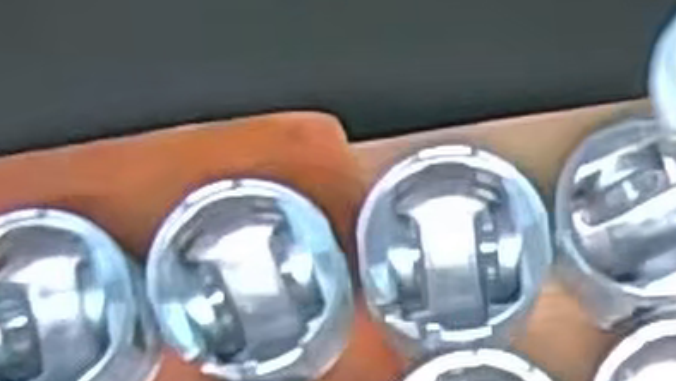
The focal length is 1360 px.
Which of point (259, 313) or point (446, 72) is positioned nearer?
point (259, 313)

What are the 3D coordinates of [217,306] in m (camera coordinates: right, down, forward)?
(-0.071, 0.068, 0.808)

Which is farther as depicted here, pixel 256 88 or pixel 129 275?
pixel 256 88

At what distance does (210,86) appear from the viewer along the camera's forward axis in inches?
84.42

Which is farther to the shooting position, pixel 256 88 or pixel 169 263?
pixel 256 88

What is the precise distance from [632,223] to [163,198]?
0.31m

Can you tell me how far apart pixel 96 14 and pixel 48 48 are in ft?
0.28

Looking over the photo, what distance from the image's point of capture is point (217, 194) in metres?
0.79

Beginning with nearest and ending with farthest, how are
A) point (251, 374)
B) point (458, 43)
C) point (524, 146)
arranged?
1. point (251, 374)
2. point (524, 146)
3. point (458, 43)

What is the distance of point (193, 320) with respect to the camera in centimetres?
77.9

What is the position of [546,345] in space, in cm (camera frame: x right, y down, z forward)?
(13.2, 9.8, 85.1)

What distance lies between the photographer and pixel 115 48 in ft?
6.84

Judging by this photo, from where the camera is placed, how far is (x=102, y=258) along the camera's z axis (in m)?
0.79

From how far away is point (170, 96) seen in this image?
2135 mm

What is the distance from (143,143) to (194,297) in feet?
0.47

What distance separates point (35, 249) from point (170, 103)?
1.33 meters

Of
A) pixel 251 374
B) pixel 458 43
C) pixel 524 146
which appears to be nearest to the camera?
pixel 251 374

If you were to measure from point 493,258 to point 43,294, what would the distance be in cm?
27.2

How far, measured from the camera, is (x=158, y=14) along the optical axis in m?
2.08

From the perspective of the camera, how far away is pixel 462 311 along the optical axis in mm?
821

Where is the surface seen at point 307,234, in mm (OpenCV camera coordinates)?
(-17, 25, 788)

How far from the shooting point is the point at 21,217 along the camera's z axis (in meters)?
0.79

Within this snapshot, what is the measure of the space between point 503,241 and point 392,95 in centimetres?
140.6
